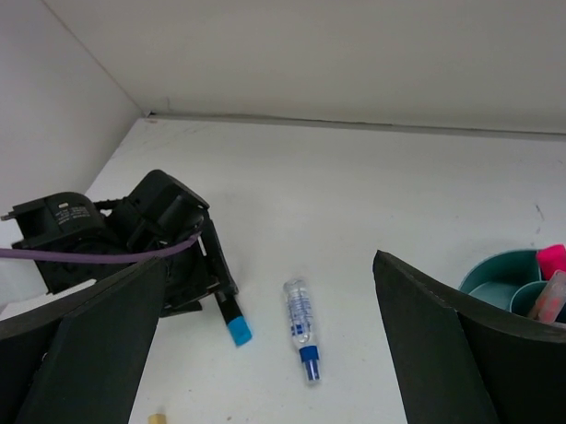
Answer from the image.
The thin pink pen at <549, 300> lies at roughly 30.4 centimeters from the camera.
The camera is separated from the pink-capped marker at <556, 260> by 33.4 centimeters.
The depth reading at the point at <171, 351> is 52.6 centimeters.
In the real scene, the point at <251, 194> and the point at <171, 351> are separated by 28.2 centimeters, point to point.
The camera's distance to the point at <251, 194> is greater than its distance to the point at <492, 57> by 17.0 centimeters.
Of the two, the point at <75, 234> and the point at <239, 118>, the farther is the point at <239, 118>.
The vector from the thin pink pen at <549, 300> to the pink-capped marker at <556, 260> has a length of 5.1 centimeters.
